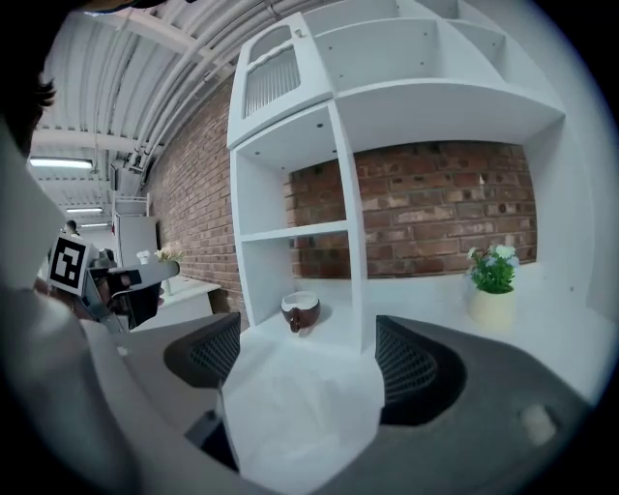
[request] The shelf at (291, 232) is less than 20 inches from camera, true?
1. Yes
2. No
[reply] 1
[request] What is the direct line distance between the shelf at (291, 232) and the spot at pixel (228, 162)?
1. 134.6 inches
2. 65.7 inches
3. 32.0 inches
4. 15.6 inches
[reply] 3
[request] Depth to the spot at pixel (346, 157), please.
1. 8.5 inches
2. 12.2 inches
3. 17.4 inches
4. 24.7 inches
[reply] 1
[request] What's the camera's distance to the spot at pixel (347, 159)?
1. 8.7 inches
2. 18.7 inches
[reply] 1
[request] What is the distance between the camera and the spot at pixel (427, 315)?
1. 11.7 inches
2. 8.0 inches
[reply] 1
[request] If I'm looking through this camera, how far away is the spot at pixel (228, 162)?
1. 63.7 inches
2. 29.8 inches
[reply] 2
